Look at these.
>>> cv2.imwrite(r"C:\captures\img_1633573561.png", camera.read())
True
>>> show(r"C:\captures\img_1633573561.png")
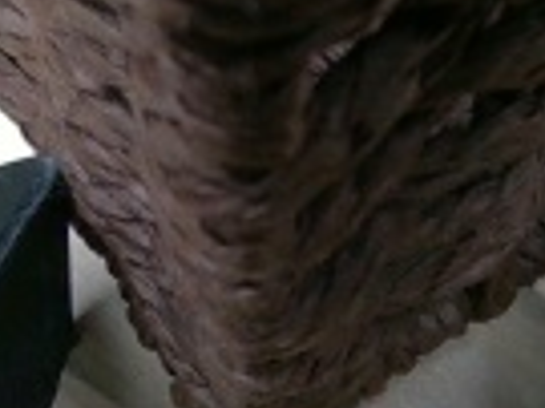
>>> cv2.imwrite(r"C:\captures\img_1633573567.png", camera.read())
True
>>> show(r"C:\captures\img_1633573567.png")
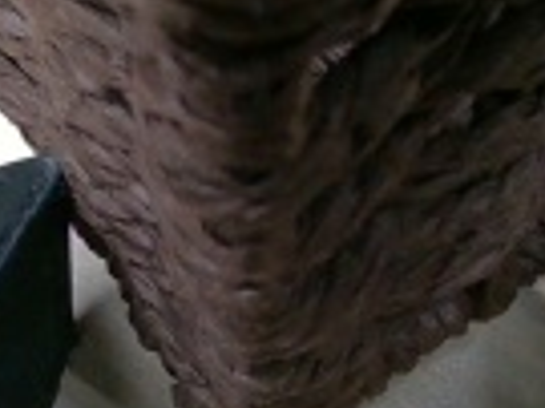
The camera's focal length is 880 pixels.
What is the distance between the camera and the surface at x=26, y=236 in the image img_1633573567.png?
7.6 cm

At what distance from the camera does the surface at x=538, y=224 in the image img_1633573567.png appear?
8.8 cm

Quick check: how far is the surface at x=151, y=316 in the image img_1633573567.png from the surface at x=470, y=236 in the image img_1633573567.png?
3.1 cm

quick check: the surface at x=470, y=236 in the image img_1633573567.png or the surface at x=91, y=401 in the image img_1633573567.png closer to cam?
the surface at x=470, y=236 in the image img_1633573567.png

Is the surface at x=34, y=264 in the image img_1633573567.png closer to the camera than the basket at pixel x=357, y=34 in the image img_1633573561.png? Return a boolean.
false

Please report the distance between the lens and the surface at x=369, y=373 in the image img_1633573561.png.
8.6 cm

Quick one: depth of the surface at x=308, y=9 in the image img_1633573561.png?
3.7 cm

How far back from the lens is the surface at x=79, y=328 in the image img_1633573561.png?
9.9 cm

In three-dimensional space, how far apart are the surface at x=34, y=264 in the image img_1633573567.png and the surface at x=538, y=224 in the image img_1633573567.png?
4.9 cm

